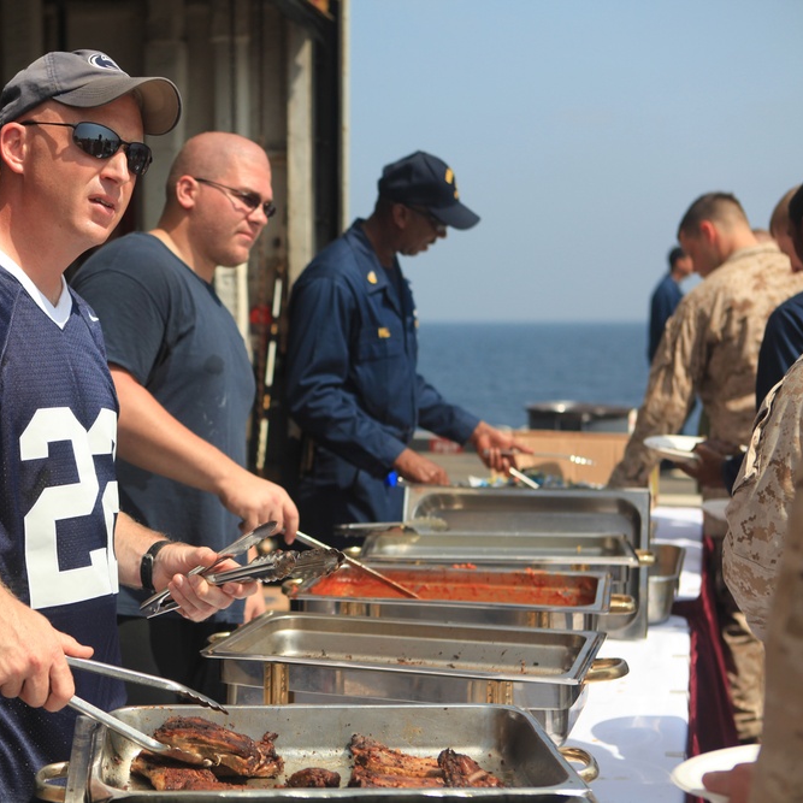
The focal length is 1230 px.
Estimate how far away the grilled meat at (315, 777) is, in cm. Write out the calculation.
Edge pixels: (285, 779), (340, 779)
Real span ≈ 6.5 cm
Apparent span = 340 - 285 = 55 px
Depth = focal length * real span / apparent span = 1230 * 6.5 / 55 = 145.4 cm
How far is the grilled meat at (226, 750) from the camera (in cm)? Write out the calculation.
Edge pixels: (153, 734), (283, 761)
Real span ≈ 17.0 cm
Apparent span = sqrt((283 - 153)^2 + (761 - 734)^2) = 133 px
Depth = focal length * real span / apparent span = 1230 * 17.0 / 133 = 157.2 cm
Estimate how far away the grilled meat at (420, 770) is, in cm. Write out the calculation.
Edge pixels: (348, 781), (500, 781)
Real span ≈ 19.2 cm
Apparent span = 500 - 348 = 152 px
Depth = focal length * real span / apparent span = 1230 * 19.2 / 152 = 155.4 cm
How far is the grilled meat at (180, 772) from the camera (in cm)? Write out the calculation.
Edge pixels: (133, 761), (243, 787)
Real span ≈ 13.8 cm
Apparent span = sqrt((243 - 133)^2 + (787 - 761)^2) = 113 px
Depth = focal length * real span / apparent span = 1230 * 13.8 / 113 = 150.2 cm
